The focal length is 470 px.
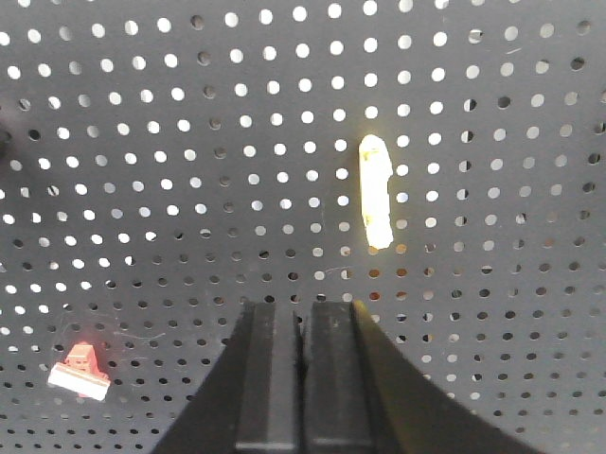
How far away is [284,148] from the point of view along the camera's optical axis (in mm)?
243

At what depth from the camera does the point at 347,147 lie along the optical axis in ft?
0.79

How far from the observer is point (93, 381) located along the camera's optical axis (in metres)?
0.31

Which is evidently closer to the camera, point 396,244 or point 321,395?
point 321,395

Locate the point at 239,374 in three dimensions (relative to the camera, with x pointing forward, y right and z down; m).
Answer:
(0.084, -0.011, 0.029)

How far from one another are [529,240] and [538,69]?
0.09 metres

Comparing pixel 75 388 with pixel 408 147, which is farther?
pixel 75 388

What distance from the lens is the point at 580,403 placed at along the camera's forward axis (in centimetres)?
31.2

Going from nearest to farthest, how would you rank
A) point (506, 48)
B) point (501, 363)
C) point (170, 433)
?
1. point (170, 433)
2. point (506, 48)
3. point (501, 363)

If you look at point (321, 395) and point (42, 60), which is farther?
point (42, 60)

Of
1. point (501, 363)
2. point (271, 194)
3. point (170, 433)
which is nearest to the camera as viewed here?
point (170, 433)

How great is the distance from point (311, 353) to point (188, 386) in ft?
0.87

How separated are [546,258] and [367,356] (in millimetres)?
219

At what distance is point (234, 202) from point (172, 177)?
1.41 inches

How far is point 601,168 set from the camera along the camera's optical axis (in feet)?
0.79

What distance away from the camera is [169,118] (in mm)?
242

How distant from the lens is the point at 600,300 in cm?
27.6

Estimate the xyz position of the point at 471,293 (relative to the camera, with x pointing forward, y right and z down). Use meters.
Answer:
(0.277, 0.100, 0.048)

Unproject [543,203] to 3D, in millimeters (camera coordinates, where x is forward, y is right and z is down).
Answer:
(251, 129, -5)

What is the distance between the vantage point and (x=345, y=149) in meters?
0.24

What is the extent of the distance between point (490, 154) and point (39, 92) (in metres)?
0.23

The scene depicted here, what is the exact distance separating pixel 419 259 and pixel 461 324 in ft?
0.18

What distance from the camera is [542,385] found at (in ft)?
1.00
